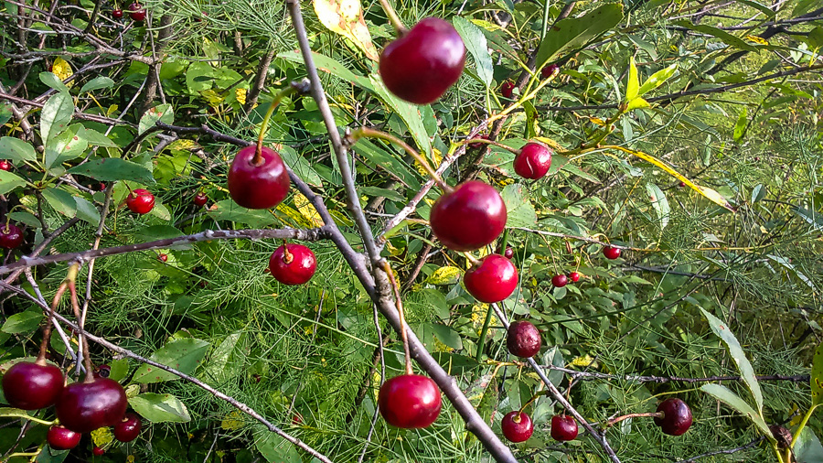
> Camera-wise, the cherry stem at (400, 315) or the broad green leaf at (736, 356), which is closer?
cherry stem
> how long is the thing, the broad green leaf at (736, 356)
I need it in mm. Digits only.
39
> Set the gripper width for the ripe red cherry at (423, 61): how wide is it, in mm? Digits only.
17
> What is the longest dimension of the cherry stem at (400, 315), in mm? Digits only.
25
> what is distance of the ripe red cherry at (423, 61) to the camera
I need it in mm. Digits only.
114
